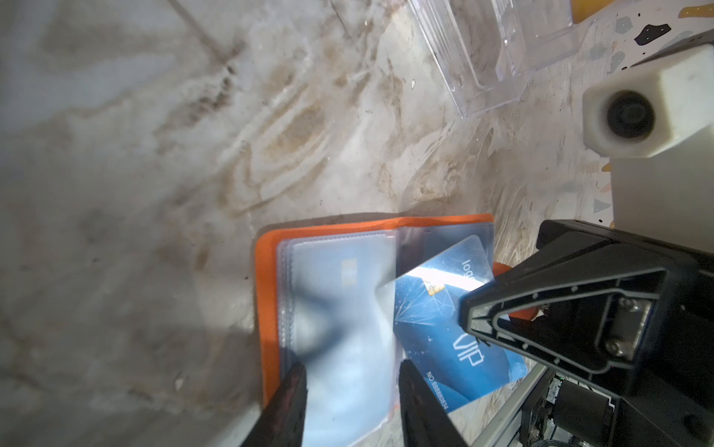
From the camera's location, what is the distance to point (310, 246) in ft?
0.31

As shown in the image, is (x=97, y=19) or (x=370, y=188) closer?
(x=97, y=19)

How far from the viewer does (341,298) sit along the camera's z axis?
104 millimetres

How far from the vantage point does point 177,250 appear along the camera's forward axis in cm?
7.5

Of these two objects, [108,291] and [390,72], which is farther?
[390,72]

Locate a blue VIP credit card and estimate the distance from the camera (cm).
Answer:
(444, 332), 12.6 cm

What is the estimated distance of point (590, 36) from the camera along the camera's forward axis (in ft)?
1.15

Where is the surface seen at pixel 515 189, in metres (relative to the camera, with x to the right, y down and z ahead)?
(0.153, -0.040, 0.235)

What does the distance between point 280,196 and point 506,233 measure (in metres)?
0.22

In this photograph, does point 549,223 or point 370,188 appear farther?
point 549,223

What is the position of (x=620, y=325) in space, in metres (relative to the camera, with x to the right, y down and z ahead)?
(0.121, 0.038, 0.113)

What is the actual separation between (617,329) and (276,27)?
0.18 metres

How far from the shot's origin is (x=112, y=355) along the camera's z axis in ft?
0.22

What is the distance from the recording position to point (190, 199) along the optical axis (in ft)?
0.25

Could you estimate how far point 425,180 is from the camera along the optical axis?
5.79 inches

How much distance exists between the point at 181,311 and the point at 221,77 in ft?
0.22

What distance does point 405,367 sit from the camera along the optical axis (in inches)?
3.48

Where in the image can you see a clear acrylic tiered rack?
(498, 58)

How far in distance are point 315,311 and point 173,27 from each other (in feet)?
0.31
